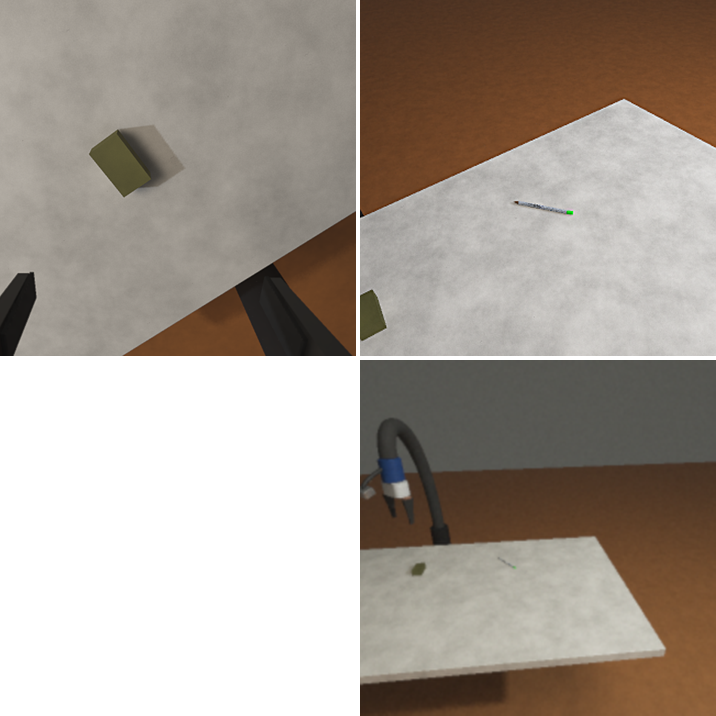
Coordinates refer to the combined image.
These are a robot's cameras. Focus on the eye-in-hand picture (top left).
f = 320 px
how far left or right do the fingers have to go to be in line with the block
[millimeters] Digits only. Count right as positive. -20
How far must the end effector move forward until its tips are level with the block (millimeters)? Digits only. 193
